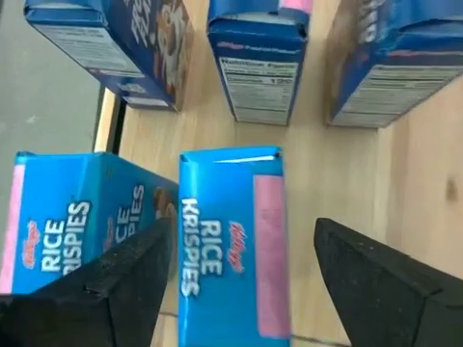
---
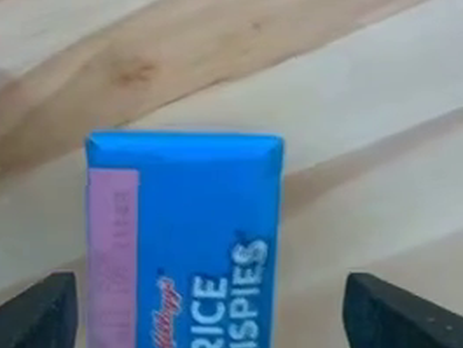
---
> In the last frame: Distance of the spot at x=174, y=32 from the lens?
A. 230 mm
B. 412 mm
A.
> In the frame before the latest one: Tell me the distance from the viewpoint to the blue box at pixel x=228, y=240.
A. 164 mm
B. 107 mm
B.
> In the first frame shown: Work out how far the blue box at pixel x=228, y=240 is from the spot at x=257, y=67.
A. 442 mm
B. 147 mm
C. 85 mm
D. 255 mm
C.
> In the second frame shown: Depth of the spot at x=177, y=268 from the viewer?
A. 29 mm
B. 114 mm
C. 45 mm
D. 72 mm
B.
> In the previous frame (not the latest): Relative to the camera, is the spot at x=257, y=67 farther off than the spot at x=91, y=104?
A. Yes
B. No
B.
